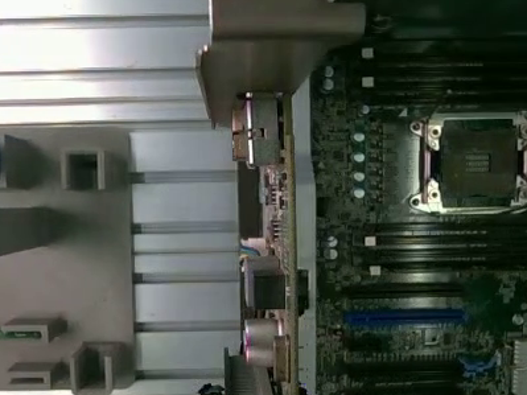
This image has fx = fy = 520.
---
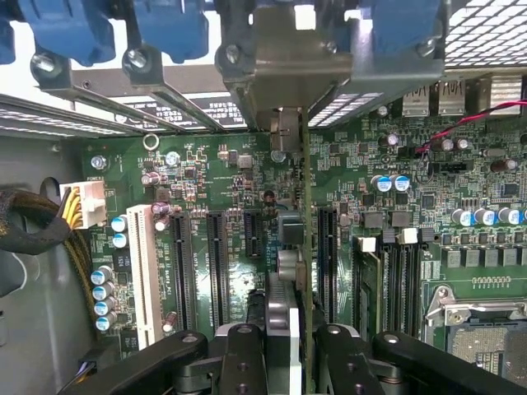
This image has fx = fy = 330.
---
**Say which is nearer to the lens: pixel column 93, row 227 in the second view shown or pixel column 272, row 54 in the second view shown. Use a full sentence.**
When pixel column 93, row 227 in the second view shown and pixel column 272, row 54 in the second view shown are compared by distance to the camera, the closer is pixel column 272, row 54 in the second view shown.

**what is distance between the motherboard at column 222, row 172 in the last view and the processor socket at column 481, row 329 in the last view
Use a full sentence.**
The distance of the motherboard at column 222, row 172 in the last view from the processor socket at column 481, row 329 in the last view is about 17.4 centimetres.

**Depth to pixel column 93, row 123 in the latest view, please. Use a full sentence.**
The z-distance from the camera to pixel column 93, row 123 in the latest view is 13.0 centimetres.

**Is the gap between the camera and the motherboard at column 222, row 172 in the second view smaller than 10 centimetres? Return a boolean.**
false

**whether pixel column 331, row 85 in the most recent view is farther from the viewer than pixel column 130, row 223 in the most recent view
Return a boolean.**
false

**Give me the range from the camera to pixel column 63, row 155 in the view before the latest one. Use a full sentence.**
The camera is separated from pixel column 63, row 155 in the view before the latest one by 35.8 centimetres.

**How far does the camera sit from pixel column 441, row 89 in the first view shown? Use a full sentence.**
The depth of pixel column 441, row 89 in the first view shown is 40.1 centimetres.

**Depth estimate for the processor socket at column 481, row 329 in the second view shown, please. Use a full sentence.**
From where the picture was taken, the processor socket at column 481, row 329 in the second view shown is about 18.6 centimetres away.

